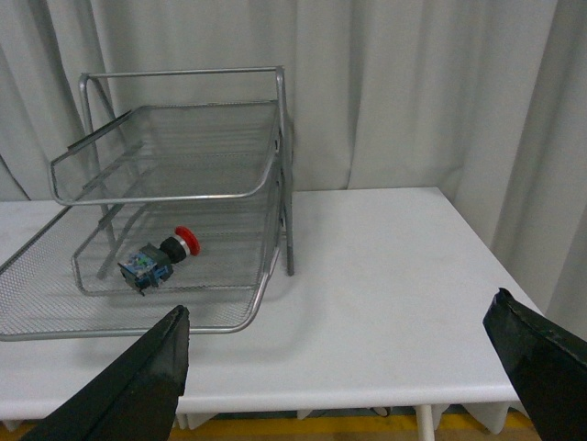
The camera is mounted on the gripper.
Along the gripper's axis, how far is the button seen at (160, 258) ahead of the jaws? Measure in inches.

8.9 in

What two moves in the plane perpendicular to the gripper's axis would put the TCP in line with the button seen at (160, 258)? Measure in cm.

Left 14.4 cm / down 14.5 cm

